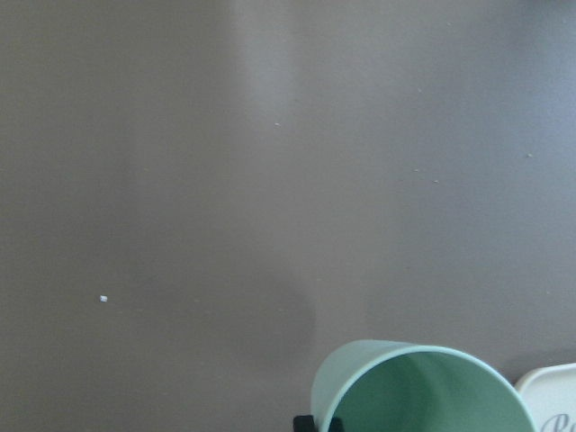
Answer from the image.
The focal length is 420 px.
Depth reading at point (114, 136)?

From where the picture was taken, point (114, 136) is about 27.3 cm away.

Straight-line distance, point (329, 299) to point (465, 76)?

Measured in 3D, the distance from point (329, 299) to point (465, 76) is 21.1 cm.

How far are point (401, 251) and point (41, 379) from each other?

From point (401, 251) to point (41, 379) it is 23.9 cm.

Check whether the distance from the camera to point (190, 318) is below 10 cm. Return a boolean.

false

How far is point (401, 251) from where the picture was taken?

Judging by eye, point (401, 251) is 29.7 cm from the camera.

